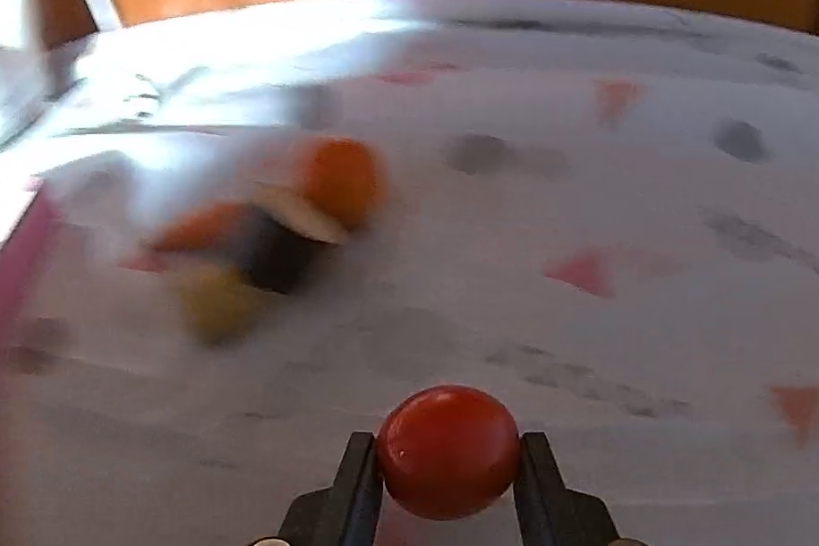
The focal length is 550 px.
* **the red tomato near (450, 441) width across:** 0.030 metres
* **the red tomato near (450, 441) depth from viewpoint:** 0.110 metres
